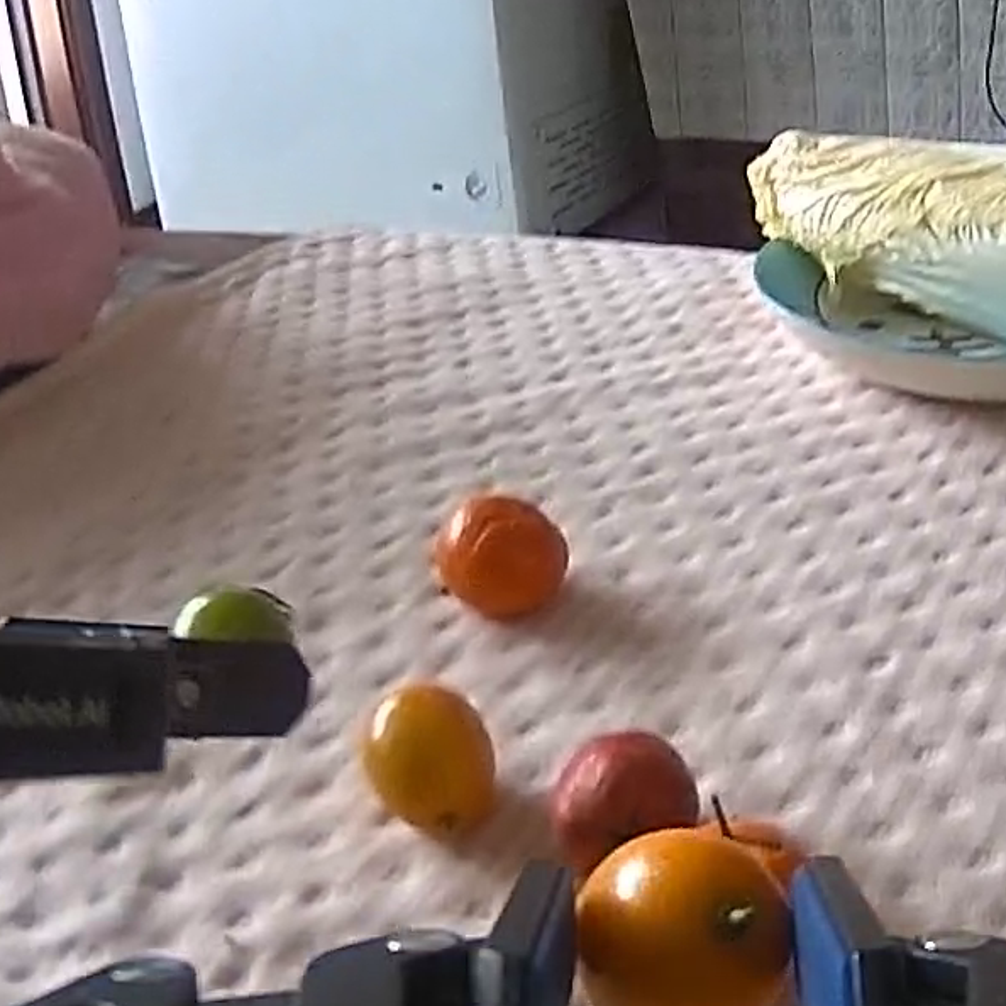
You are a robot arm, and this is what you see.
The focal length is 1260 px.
Q: Which sideways nudge to the yellow-orange oval fruit @ (431, 756) is the risky one with the pale napa cabbage nearby, right or left from the camera's view?
A: Right.
Q: Rotating the image by a half turn, which half holds the pale napa cabbage, right or left?
A: Left.
Q: If the dull red round fruit @ (625, 795) tows the yellow-orange oval fruit @ (431, 756) behind it, which way is the pair heading in the image, right or left?
A: Right.
Q: Is `depth(the pale napa cabbage) - depth(the dull red round fruit @ (625, 795))` negative or positive?
A: Positive.
